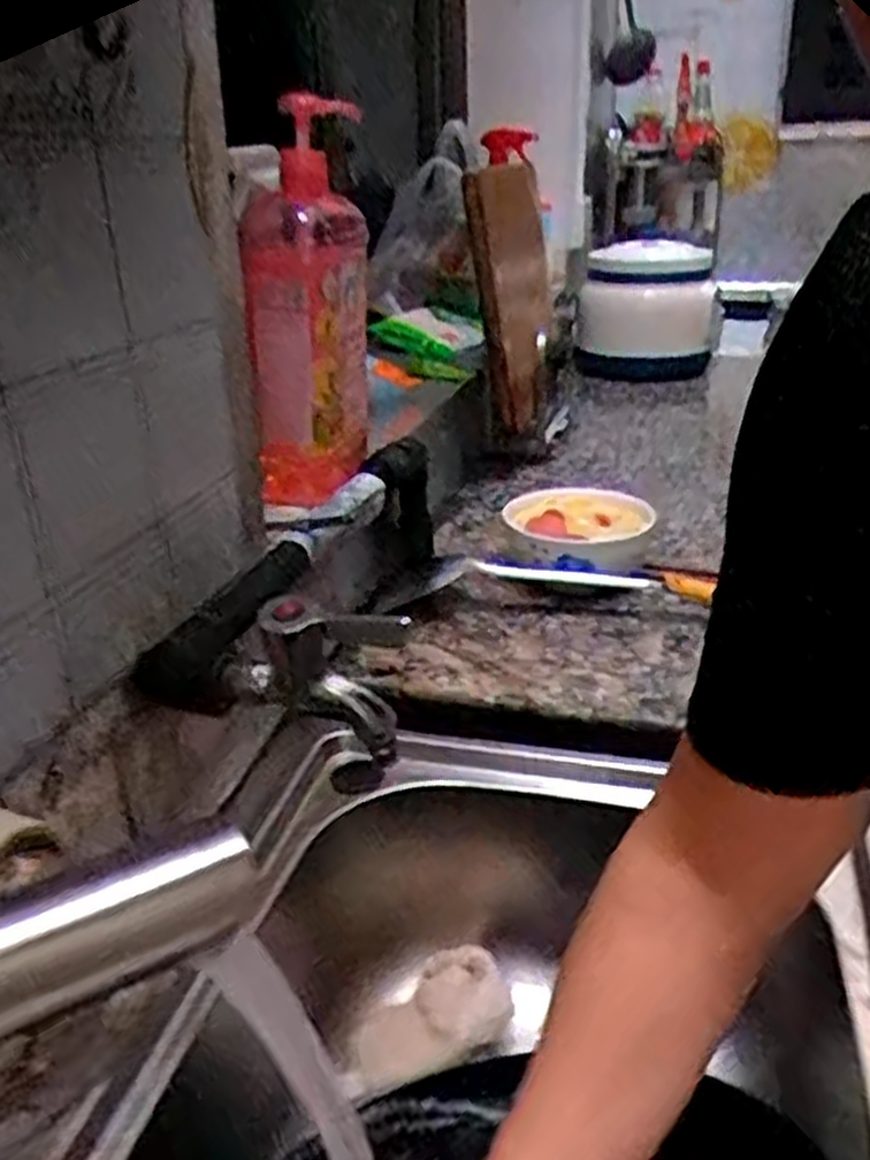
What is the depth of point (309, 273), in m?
0.631
